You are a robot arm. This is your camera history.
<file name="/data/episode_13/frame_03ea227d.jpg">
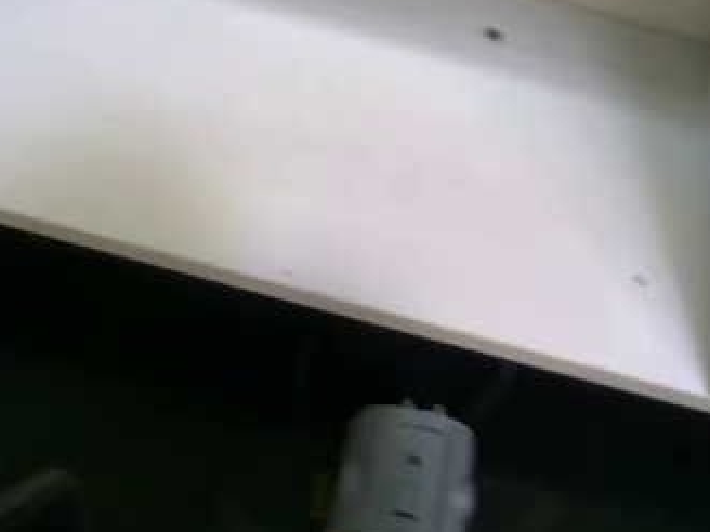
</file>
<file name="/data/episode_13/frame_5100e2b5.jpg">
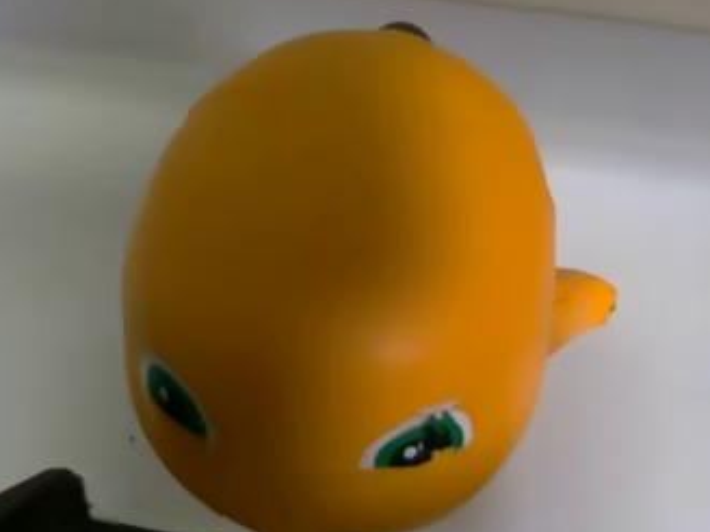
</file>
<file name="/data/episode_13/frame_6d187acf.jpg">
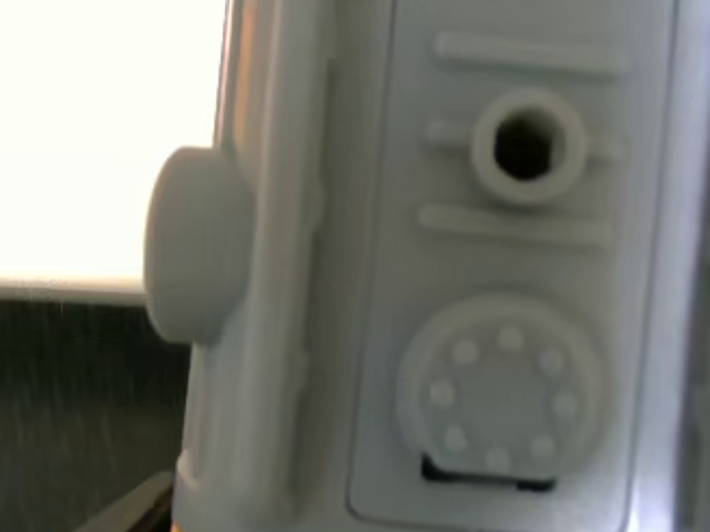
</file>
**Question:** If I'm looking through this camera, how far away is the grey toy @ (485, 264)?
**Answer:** 5.6 centimeters

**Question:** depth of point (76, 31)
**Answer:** 19.5 centimeters

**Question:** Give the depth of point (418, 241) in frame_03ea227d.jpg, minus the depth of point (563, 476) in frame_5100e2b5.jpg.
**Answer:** 9.1 centimeters

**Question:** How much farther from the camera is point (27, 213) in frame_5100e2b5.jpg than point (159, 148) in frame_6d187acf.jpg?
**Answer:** 5.2 centimeters

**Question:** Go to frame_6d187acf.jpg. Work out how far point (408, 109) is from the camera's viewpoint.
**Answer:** 5.7 centimeters

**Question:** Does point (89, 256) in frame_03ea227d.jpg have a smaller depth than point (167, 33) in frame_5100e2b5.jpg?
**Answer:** no

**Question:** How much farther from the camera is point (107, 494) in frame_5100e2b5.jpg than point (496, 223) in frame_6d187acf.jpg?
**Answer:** 13.7 centimeters

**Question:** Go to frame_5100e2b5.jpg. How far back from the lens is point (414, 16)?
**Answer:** 25.6 centimeters

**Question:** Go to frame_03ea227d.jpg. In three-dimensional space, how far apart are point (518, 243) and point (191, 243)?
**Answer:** 12.8 centimeters

